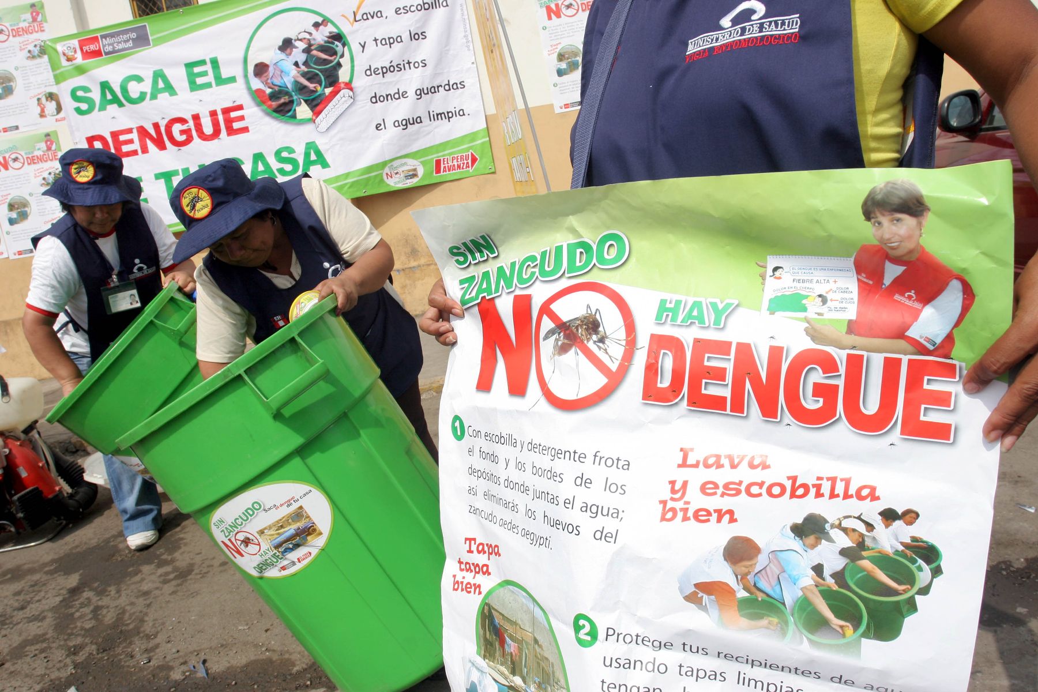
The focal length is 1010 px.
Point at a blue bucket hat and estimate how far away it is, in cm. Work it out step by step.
Position in the image: (218, 203)
Endpoints: (173, 251), (271, 177)
Size in pixels = sqrt((271 - 173)**2 + (251 - 177)**2) = 123 px
True size ~ 29.5 cm
Depth = focal length * true size / size in pixels = 1010 * 29.5 / 123 = 242.2 cm
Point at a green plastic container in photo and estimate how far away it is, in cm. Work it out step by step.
Position in the image: (134, 373)
Endpoints: (80, 436), (194, 307)
Size in pixels = sqrt((194 - 80)**2 + (436 - 307)**2) = 172 px
True size ~ 45.1 cm
Depth = focal length * true size / size in pixels = 1010 * 45.1 / 172 = 264.8 cm
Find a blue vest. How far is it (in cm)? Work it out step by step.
Position in the image: (315, 269)
Endpoints: (211, 252), (420, 364)
Size in pixels = sqrt((420 - 211)**2 + (364 - 252)**2) = 237 px
True size ~ 61.1 cm
Depth = focal length * true size / size in pixels = 1010 * 61.1 / 237 = 260.4 cm
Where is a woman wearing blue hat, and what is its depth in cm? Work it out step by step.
Position in the image: (100, 294)
Endpoints: (87, 149), (131, 547)
Size in pixels = sqrt((131 - 87)**2 + (547 - 149)**2) = 400 px
True size ~ 135.5 cm
Depth = focal length * true size / size in pixels = 1010 * 135.5 / 400 = 342.1 cm
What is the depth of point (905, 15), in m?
1.531
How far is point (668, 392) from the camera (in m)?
1.582
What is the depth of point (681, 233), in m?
1.602
